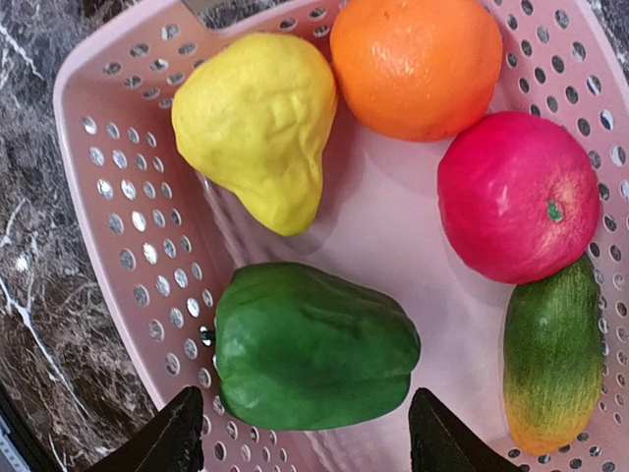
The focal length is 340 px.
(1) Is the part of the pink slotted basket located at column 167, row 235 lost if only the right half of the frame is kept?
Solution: yes
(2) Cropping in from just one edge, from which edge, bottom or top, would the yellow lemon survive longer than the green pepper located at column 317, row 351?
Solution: bottom
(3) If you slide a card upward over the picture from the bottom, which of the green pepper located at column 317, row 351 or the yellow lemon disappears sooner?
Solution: the green pepper
